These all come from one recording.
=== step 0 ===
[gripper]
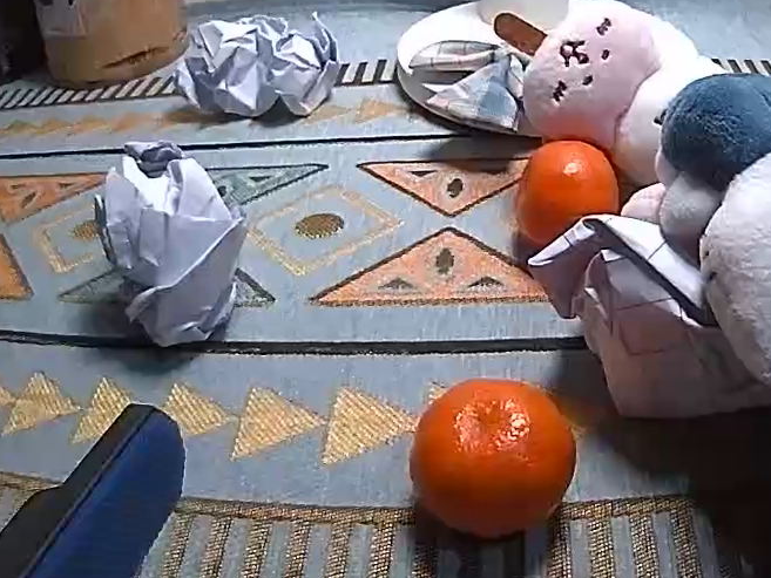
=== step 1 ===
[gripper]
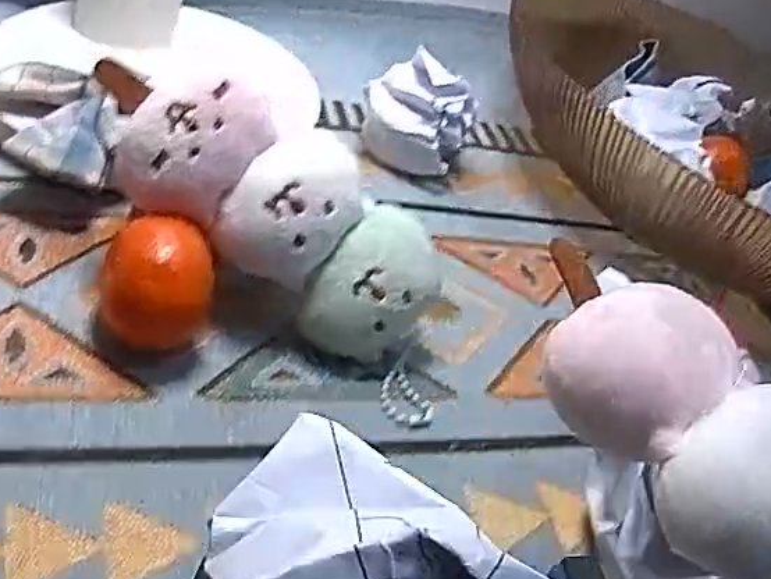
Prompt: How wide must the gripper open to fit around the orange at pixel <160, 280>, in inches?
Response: The orange at pixel <160, 280>: about 1.4 inches.

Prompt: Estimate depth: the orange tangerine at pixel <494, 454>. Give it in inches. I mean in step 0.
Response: Approximately 5.9 inches.

